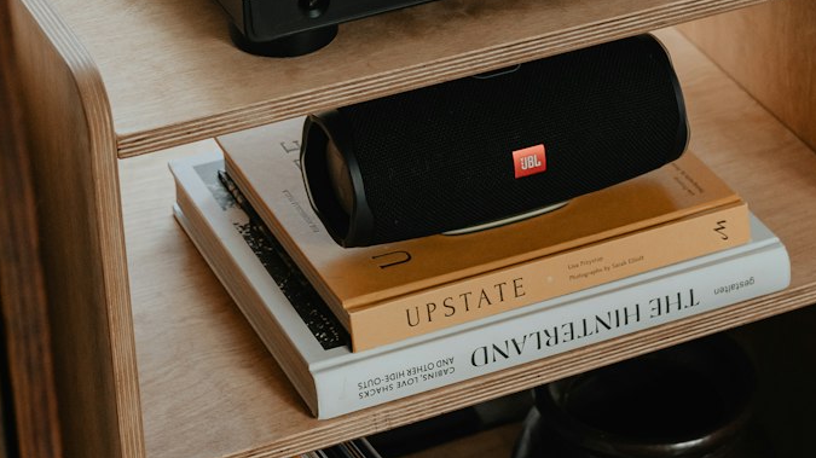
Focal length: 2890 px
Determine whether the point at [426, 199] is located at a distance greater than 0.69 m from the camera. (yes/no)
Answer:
Yes.
